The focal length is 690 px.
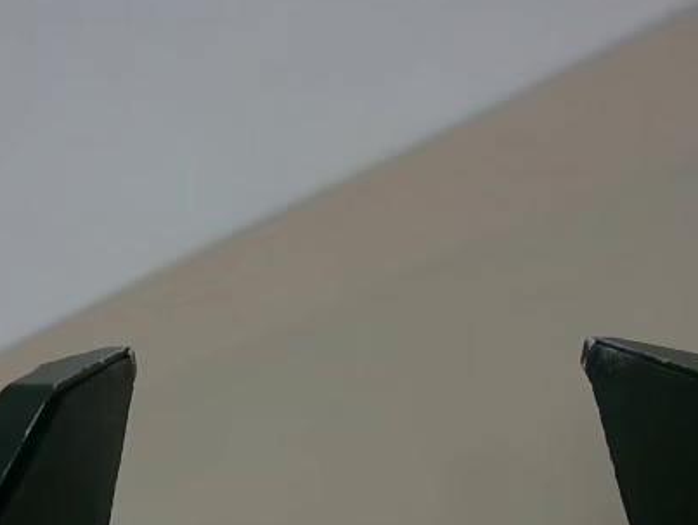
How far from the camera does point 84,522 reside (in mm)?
76

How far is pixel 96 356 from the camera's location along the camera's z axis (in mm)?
93

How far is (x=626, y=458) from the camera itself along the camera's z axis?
0.310 ft

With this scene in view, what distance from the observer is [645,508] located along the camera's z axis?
0.089m

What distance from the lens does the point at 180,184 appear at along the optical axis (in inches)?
21.88

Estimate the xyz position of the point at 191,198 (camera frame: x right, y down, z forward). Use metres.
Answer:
(-0.132, -0.053, 0.563)

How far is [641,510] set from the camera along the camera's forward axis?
0.090 m

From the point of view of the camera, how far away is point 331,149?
22.47 inches

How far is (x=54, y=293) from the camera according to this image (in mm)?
577

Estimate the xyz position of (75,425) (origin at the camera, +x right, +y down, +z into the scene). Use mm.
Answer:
(-31, 19, 75)

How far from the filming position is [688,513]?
0.264ft
